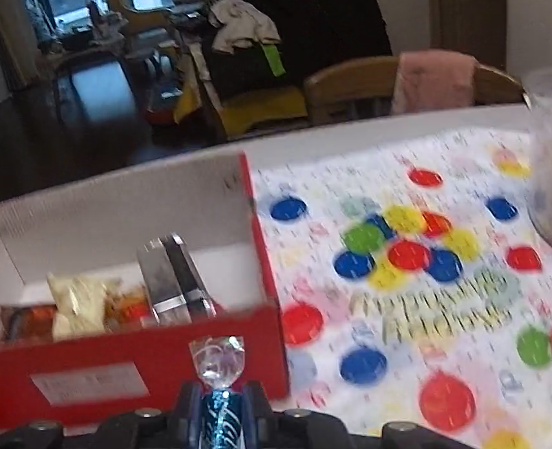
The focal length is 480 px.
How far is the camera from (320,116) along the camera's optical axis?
938 millimetres

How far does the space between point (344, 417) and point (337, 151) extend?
0.411 m

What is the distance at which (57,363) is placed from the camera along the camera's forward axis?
0.289 m

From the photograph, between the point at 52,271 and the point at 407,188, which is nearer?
the point at 52,271

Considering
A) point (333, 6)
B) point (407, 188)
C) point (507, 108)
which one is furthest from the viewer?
point (333, 6)

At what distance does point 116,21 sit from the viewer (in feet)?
12.044

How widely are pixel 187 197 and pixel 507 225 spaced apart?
0.342 meters

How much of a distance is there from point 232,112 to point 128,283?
172.2cm

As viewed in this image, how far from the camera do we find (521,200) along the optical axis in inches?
20.54

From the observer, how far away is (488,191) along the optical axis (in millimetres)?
542

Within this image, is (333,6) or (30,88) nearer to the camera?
(333,6)

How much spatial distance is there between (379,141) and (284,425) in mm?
614

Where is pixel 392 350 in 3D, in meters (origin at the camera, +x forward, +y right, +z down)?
(0.372, 0.096, 0.099)

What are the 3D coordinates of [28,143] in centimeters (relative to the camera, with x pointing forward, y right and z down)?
(299.2, -168.2, -59.5)

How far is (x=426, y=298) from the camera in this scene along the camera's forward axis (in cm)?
41.5

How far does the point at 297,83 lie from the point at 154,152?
88.7 cm

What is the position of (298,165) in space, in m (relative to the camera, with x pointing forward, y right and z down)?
(0.640, 0.030, -0.078)

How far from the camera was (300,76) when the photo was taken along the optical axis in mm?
2017

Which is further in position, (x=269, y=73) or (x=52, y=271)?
(x=269, y=73)

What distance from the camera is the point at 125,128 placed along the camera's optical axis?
2.855 m

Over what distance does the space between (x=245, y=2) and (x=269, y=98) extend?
1.463 feet

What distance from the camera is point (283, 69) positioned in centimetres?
197.8

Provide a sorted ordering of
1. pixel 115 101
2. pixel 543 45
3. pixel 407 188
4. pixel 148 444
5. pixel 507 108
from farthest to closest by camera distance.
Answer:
pixel 115 101 → pixel 543 45 → pixel 507 108 → pixel 407 188 → pixel 148 444
